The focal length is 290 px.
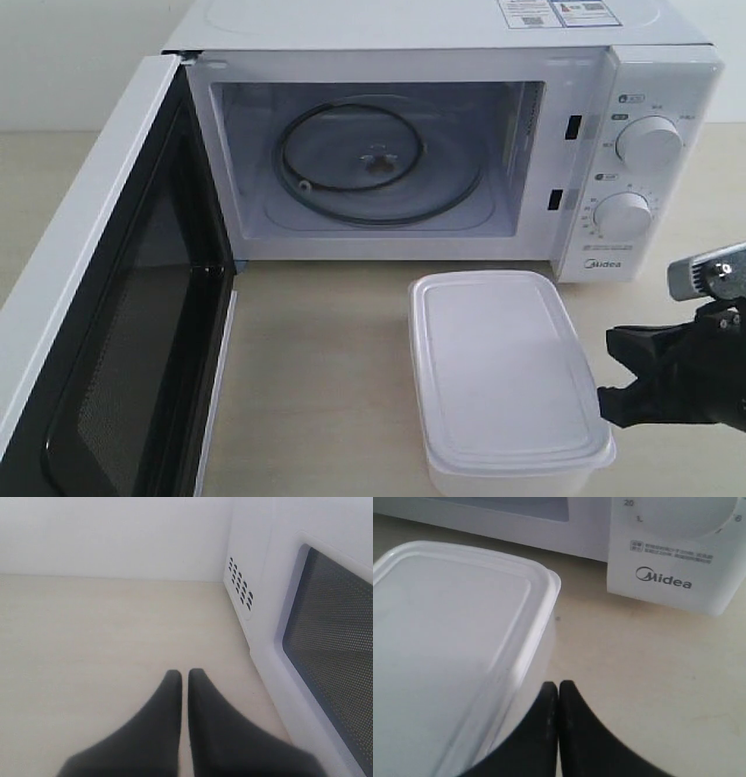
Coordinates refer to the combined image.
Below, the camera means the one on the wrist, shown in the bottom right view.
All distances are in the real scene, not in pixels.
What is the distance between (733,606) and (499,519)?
214mm

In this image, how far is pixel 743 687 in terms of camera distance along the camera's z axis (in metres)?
0.192

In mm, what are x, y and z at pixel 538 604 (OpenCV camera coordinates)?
(-12, -12, 174)

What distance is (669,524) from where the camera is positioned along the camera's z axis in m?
0.149

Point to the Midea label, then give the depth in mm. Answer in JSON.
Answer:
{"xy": [663, 579], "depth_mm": 196}

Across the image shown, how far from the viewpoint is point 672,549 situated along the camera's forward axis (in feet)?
0.575

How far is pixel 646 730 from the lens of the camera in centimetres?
18.2

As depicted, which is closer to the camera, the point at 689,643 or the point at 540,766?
the point at 540,766

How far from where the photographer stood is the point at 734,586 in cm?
18.4

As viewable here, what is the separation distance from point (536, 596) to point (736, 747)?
15.0 cm

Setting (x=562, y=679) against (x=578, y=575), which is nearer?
(x=562, y=679)

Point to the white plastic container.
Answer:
[448,643]

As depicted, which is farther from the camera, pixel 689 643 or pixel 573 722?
pixel 689 643

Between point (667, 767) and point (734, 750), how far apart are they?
0.042 meters

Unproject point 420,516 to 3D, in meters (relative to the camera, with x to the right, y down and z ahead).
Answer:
(-0.144, -0.113, 0.304)

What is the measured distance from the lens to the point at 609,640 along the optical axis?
0.226 metres

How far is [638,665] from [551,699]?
0.127 meters

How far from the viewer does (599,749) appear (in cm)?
7.0

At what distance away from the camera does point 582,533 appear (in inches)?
9.30
